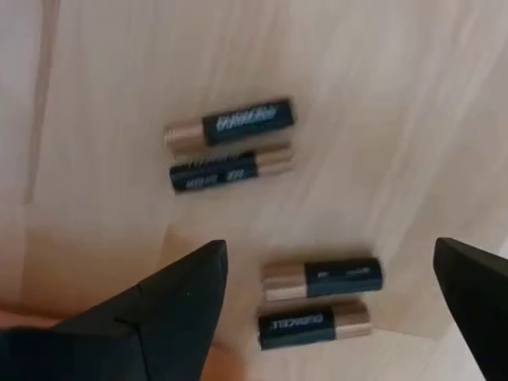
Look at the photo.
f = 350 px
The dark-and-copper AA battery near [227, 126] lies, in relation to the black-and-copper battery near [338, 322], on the left side of it in the image.
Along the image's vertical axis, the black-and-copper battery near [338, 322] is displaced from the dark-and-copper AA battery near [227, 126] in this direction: down.
